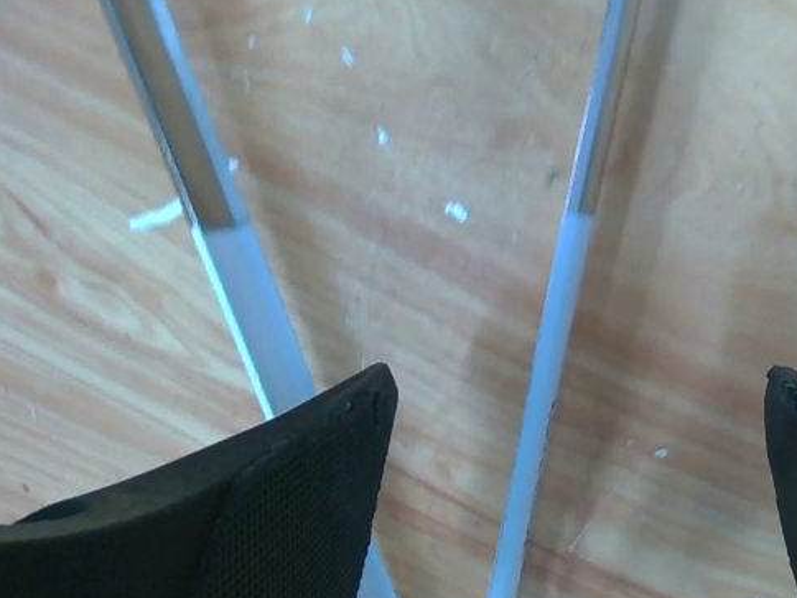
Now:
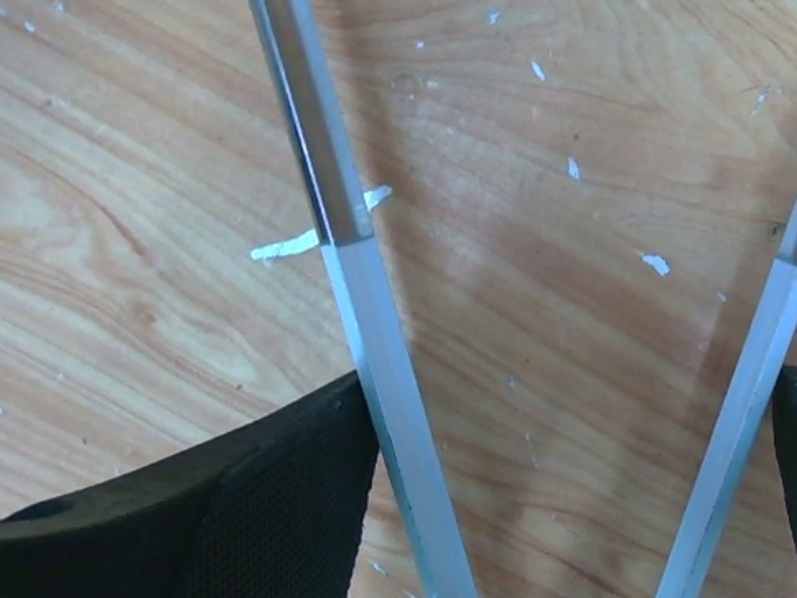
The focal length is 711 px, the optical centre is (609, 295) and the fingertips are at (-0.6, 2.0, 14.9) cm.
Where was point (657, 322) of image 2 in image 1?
[463, 261]
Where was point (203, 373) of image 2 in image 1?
[98, 325]
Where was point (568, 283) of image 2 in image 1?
[387, 233]
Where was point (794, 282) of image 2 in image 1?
[580, 226]
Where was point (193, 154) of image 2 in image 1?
[77, 144]
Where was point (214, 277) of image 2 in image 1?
[102, 245]
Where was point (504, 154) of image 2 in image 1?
[325, 128]
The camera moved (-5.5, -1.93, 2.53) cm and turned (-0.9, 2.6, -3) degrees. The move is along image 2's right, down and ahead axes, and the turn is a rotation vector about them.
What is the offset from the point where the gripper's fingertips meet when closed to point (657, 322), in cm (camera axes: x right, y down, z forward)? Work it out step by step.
Match in image 1: (463, 261)
Lens distortion: small
Corrected for the turn = (463, 261) rotated by (0.9, -2.6, 3) degrees = (431, 241)
Shift in x = 431 - 657 = -226 px
Pixels from centre = 431 - 609 = -178 px
Depth = (focal length * move right - pixels from centre * move ahead) / shift = (711 * (-5.5) - (-178) * 2.53) / (-226) = (-3910.5 - (-450.34)) / (-226) = -3460.16 / (-226) = 15.3 cm
Right of the camera = (x - centre x) * depth / focal length = (657 - 609) * 15.3 / 711 = 1.0 cm
Down from the camera = (y - centre y) * depth / focal length = (322 - 295) * 15.3 / 711 = 0.6 cm
From the fingertips = (right, down, depth) - fingertips = (1.0, 0.6, 15.3) - (-0.6, 2.0, 14.9) = (1.6, -1.4, 0.4) cm
Between the fingers? maybe
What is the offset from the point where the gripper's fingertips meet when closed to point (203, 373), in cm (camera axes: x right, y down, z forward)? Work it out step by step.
Match in image 1: (98, 325)
Lens distortion: small
Corrected for the turn = (98, 325) rotated by (0.9, -2.6, 3) degrees = (47, 286)
Shift in x = 47 - 203 = -156 px
Pixels from centre = 47 - 609 = -562 px
Depth = (focal length * move right - pixels from centre * move ahead) / shift = (711 * (-5.5) - (-562) * 2.53) / (-156) = (-3910.5 - (-1421.86)) / (-156) = -2488.64 / (-156) = 16.0 cm
Right of the camera = (x - centre x) * depth / focal length = (203 - 609) * 16.0 / 711 = -9.1 cm
Down from the camera = (y - centre y) * depth / focal length = (373 - 295) * 16.0 / 711 = 1.8 cm
From the fingertips = (right, down, depth) - fingertips = (-9.1, 1.8, 16.0) - (-0.6, 2.0, 14.9) = (-8.5, -0.2, 1.1) cm
Between the fingers? no
